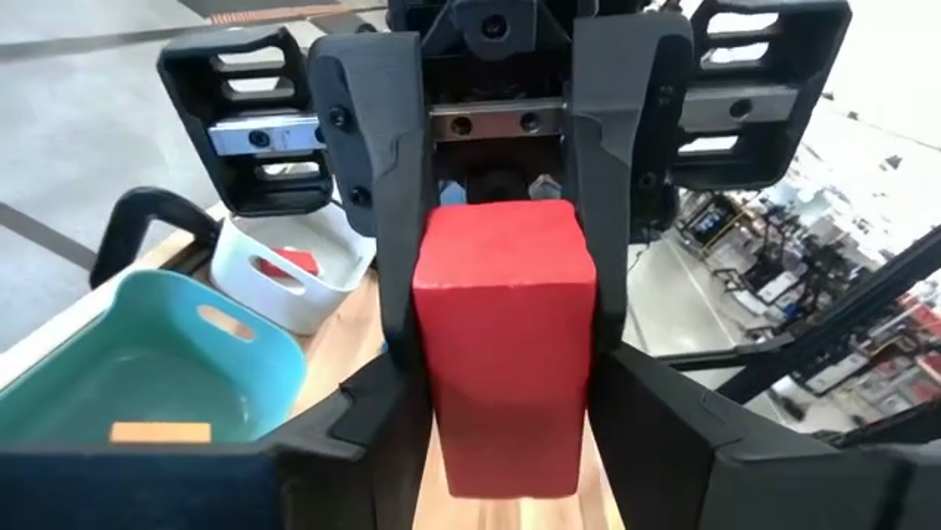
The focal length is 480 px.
### Teleop here, how wide is the red block located at [505, 271] so I can set the jaws (millimetres)?
Side to side, the width of the red block located at [505, 271] is about 31 mm.

### real length of the red block located at [505, 271] (millimetres)?
The actual length of the red block located at [505, 271] is close to 68 mm.

